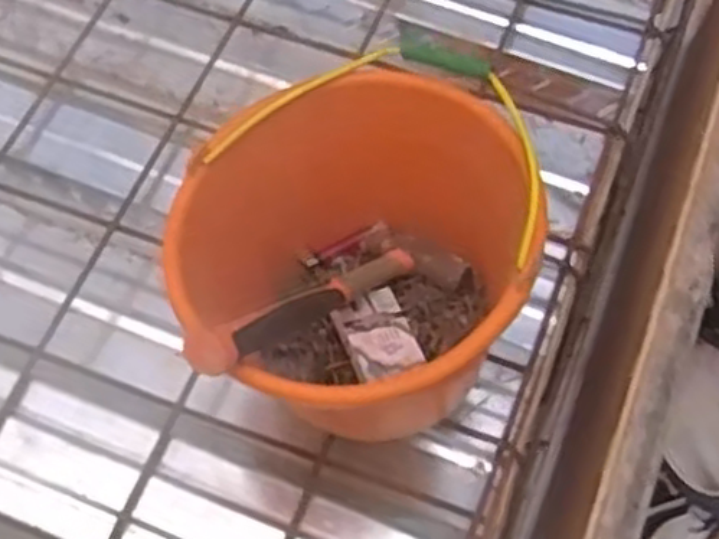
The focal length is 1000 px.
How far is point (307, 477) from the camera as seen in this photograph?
3.034 feet

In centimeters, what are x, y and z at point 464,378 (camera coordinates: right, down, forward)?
(9.7, 10.0, 91.6)

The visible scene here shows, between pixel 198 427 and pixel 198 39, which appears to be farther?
pixel 198 39

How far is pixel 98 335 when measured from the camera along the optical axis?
108.1 cm

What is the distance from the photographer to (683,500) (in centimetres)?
144.7

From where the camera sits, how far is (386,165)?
0.883 metres

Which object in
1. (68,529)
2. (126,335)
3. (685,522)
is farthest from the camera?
(685,522)

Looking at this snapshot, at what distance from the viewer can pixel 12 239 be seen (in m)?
1.148

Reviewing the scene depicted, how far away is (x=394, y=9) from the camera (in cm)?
119.2

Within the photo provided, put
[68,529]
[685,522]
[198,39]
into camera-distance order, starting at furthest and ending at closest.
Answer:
1. [685,522]
2. [198,39]
3. [68,529]

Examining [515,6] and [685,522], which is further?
[685,522]

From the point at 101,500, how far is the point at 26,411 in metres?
0.115

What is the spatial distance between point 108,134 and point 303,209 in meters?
0.312

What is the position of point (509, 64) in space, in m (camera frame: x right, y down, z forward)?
(0.174, -0.239, 1.158)

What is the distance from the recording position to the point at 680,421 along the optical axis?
1406mm

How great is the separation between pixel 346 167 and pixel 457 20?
37.1cm

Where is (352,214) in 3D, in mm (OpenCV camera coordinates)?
(-7, -52, 937)

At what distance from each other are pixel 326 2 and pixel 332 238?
1.344 ft

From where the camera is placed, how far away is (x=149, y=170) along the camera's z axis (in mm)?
1088

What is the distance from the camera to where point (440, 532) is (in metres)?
0.952

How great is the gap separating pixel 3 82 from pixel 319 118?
0.489 metres

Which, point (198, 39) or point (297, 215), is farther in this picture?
point (198, 39)

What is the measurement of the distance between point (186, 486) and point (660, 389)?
438 mm
